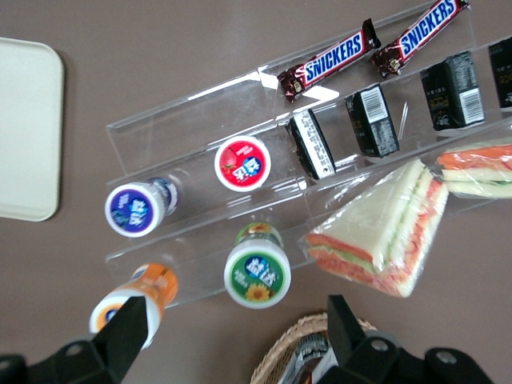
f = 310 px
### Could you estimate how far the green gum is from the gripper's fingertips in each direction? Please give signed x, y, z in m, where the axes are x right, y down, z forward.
(0.008, 0.009, 0.094)

